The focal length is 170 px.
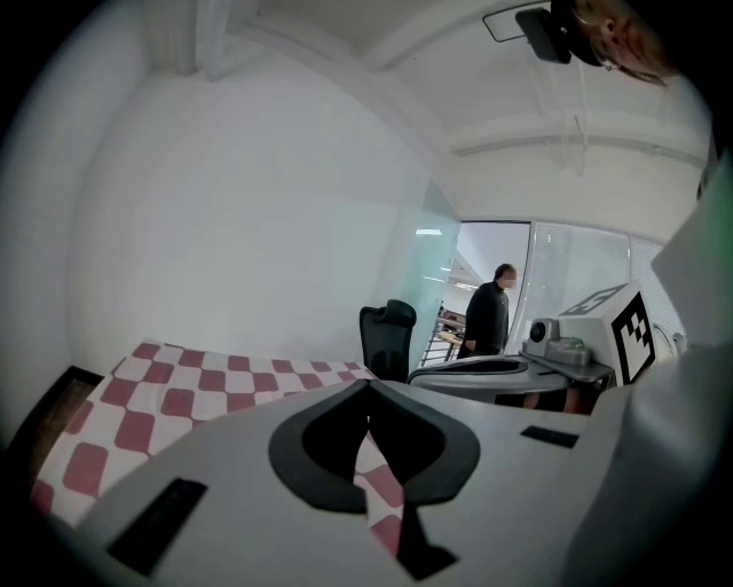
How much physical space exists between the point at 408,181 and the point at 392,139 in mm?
413

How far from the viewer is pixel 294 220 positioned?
0.960 metres

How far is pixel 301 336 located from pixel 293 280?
1.313 feet

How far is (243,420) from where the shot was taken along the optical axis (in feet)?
0.165

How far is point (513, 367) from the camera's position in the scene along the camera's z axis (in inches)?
4.33

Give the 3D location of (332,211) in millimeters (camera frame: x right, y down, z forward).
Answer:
(-227, -565, 1091)

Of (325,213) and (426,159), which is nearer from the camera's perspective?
(325,213)

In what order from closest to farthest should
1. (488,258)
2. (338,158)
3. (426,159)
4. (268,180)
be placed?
(268,180) < (338,158) < (426,159) < (488,258)

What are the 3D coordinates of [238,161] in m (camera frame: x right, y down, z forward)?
(-0.694, -0.731, 0.672)

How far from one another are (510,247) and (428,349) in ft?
6.591

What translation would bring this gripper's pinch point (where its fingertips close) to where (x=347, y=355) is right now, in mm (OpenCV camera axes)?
(-169, 472, 1325)

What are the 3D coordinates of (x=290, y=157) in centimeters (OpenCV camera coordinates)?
(-45.7, -82.7, 83.0)

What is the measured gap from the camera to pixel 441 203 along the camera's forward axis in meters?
1.726

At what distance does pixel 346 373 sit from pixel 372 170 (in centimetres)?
140.1

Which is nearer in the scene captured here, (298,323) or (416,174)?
(298,323)

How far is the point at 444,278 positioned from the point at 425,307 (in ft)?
1.530

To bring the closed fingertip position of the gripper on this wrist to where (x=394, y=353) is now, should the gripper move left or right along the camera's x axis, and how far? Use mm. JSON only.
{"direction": "right", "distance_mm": 190}

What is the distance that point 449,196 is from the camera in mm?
1957

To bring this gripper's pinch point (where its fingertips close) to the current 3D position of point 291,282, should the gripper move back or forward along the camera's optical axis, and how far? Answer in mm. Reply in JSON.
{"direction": "forward", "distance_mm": 930}

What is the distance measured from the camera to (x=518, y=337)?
4.512ft

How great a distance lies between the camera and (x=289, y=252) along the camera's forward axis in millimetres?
989

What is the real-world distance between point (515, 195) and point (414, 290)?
1.710 m

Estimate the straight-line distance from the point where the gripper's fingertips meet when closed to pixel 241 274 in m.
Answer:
1.037

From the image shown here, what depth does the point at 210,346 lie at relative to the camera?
0.797 meters

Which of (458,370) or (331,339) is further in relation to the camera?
(331,339)

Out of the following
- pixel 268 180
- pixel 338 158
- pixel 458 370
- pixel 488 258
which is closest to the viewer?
pixel 458 370

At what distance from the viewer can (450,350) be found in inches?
101.27
